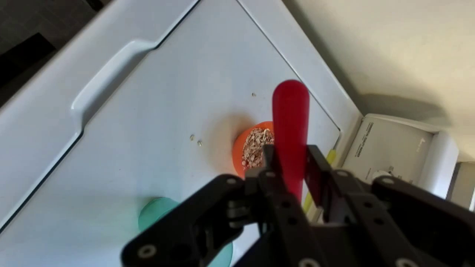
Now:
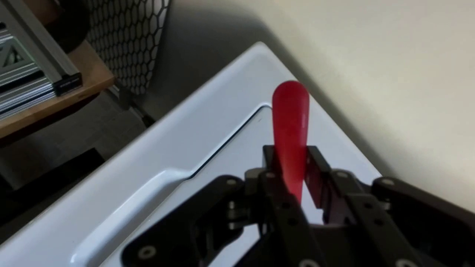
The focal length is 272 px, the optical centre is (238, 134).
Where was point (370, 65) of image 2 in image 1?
out of view
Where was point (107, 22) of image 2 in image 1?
out of view
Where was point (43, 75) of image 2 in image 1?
out of view
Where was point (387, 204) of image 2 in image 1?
on the gripper
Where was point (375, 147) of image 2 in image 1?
[315, 26]
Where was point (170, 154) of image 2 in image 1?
[134, 26]
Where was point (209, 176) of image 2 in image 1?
[171, 47]
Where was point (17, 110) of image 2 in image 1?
out of view
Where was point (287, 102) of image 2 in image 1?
moved
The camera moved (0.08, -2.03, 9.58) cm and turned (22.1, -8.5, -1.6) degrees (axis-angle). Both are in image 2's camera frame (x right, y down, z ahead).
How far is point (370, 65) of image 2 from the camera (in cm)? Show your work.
Same point in image 1: out of view, so can't triangulate
Depth ≈ 45.0 cm
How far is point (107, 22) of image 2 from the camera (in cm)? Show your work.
Same point in image 1: out of view, so can't triangulate
Depth ≈ 74.5 cm
